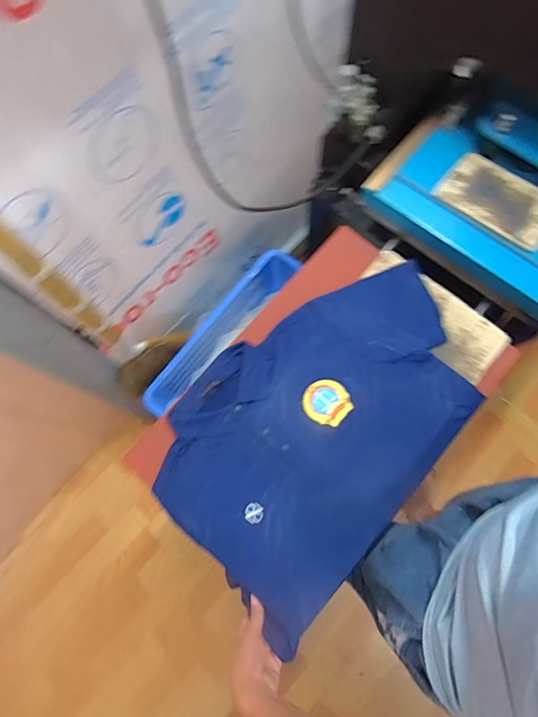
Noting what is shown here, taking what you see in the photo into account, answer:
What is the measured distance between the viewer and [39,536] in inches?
55.88

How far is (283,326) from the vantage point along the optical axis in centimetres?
77.1

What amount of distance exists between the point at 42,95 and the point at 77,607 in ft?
4.880

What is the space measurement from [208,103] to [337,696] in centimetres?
157.4

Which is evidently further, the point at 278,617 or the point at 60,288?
the point at 60,288

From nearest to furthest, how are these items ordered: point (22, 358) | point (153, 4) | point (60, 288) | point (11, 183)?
point (153, 4) → point (11, 183) → point (60, 288) → point (22, 358)

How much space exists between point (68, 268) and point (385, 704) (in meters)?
1.480

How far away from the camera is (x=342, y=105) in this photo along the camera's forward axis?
865 mm

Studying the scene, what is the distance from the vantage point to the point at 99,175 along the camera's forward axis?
73.9 cm

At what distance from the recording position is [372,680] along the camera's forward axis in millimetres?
1292

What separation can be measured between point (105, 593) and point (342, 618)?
780 millimetres

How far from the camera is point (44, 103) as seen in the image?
58.9 centimetres

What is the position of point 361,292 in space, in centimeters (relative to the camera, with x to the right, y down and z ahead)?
(17.1, -12.2, 79.1)

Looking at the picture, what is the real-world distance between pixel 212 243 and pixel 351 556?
2.699ft

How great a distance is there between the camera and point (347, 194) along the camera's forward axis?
3.438 feet

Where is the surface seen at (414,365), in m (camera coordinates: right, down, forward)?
(0.254, 0.013, 0.748)

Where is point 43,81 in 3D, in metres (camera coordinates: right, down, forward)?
(-0.298, -0.366, 0.567)

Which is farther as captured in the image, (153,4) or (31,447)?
(31,447)

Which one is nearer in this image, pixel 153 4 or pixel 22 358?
pixel 153 4

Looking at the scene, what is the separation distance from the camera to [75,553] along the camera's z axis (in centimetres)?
143.6

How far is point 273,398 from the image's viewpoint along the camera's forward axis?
74.3 cm

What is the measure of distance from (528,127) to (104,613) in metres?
1.726

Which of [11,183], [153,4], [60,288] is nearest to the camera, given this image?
[153,4]
